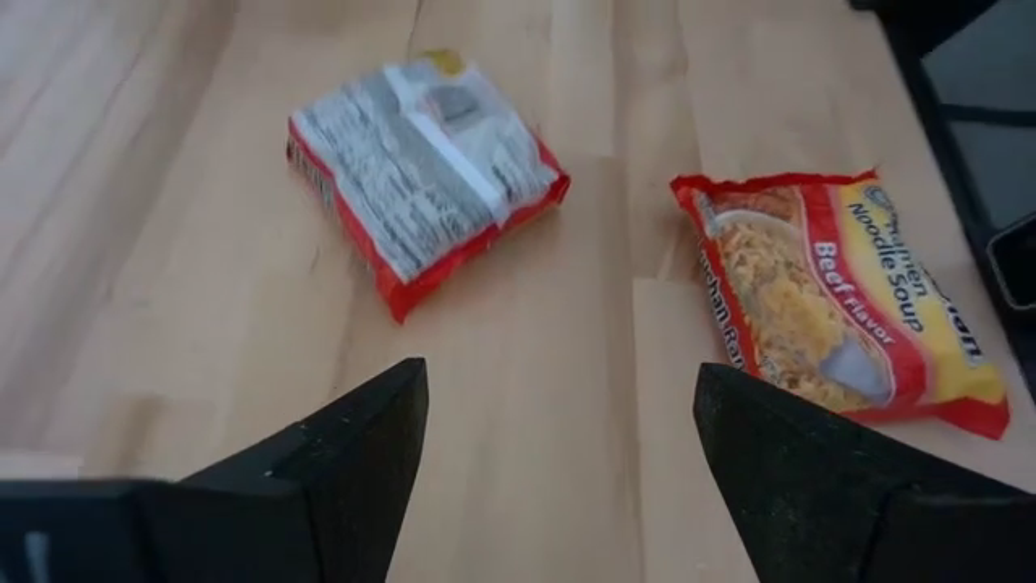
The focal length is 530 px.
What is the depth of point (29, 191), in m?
0.263
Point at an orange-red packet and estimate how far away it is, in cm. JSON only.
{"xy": [842, 303], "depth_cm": 22.5}
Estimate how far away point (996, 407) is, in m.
0.224
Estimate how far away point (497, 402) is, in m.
0.233
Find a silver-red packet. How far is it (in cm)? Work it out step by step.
Pixel: (424, 154)
Endpoints: (341, 221), (508, 103)
Span in pixels = sqrt((508 - 341)^2 + (221 - 103)^2) = 204 px
Real span: about 10.4 cm
Depth = focal length * real span / span in pixels = 530 * 10.4 / 204 = 27.0 cm
